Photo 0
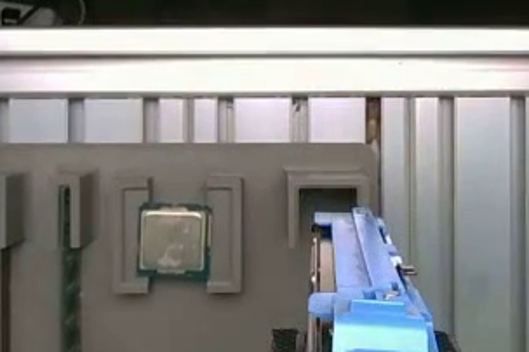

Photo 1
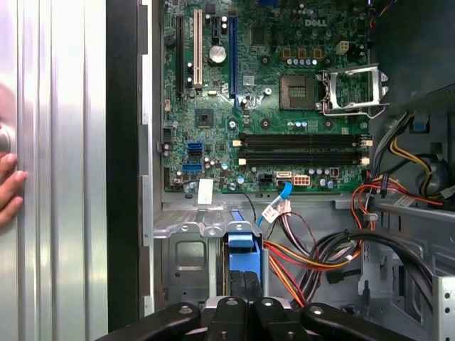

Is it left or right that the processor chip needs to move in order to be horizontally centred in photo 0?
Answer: right
